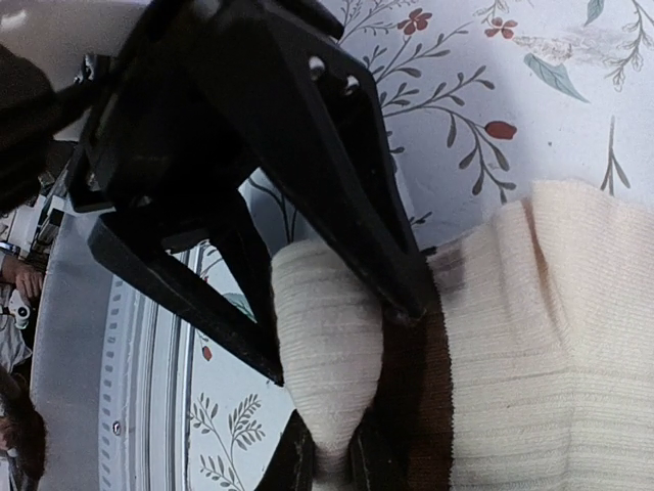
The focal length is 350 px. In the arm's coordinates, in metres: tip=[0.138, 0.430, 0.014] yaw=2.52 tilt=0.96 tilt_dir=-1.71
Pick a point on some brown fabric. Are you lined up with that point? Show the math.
Brown fabric: at (414, 393)
Where the gripper would land, going straight down: (333, 421)
Gap right in the picture: about 0.021 m
Gap up in the picture: about 0.008 m
Picture right, in the arm's axes = (cos(yaw), sin(yaw)) = (cos(2.52), sin(2.52)) = (-0.813, 0.582)
Picture up, in the arm's axes = (-sin(yaw), cos(yaw)) = (-0.582, -0.813)
Move = gap right * picture right + gap up * picture up = 0.021 * (-0.813, 0.582) + 0.008 * (-0.582, -0.813) = (-0.022, 0.006) m
Goal = tip + move = (0.138, 0.430) + (-0.022, 0.006) = (0.116, 0.436) m
Distance to move = sqrt((-0.022)^2 + 0.006^2) = 0.023 m
Lined up (within 0.02 m)? 0.023 >= 0.02, so no
